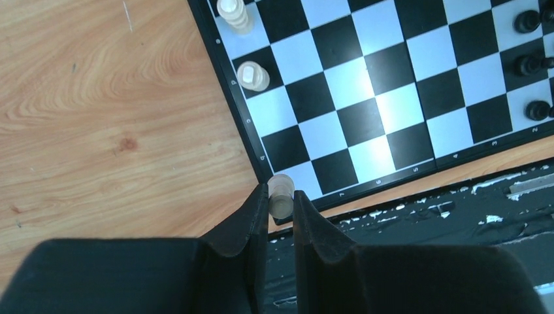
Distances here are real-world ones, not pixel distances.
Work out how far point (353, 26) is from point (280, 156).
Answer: Somewhere around 11.2 centimetres.
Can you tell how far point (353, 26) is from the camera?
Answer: About 20.7 centimetres.
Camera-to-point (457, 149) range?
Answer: It's 22.6 centimetres away.
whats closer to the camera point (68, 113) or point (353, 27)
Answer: The nearer one is point (353, 27).
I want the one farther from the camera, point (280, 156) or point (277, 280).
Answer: It would be point (277, 280).
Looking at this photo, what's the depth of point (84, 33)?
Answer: It's 22.7 centimetres away.
